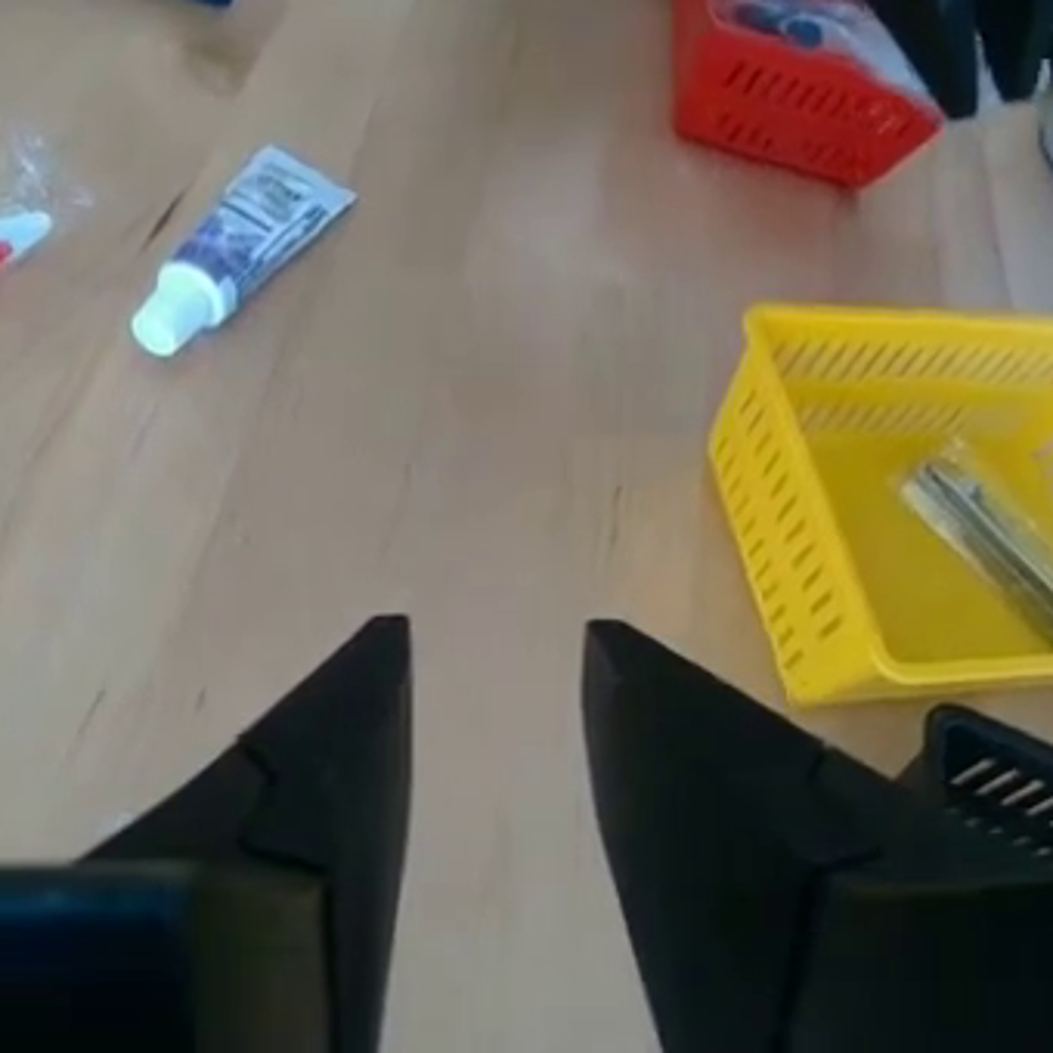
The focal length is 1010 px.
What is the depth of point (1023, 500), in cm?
34.9
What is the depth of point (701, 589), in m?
0.30
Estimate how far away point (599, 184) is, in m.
0.39
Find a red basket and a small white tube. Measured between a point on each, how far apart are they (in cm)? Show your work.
Red basket: pixel (788, 97), depth ≈ 37.8 cm
Small white tube: pixel (240, 246), depth ≈ 30.8 cm
Gap in the image plane ≈ 20.9 cm
Depth gap = 37.8 − 30.8 = 7.0 cm
Distance = √(gap in the image plane² + depth gap²) = √(20.9² + 7.0²) = 22.0 cm
